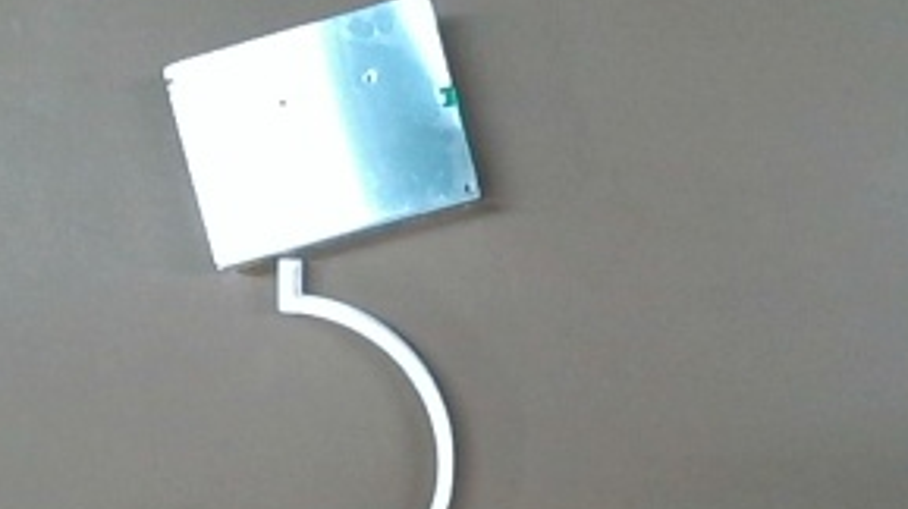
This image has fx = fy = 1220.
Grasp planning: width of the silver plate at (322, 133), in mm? 132 millimeters
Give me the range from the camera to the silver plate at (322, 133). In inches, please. 22.5 inches
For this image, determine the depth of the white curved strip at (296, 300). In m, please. 0.597 meters
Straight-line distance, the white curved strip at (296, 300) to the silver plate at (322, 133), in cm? 8.1 centimeters
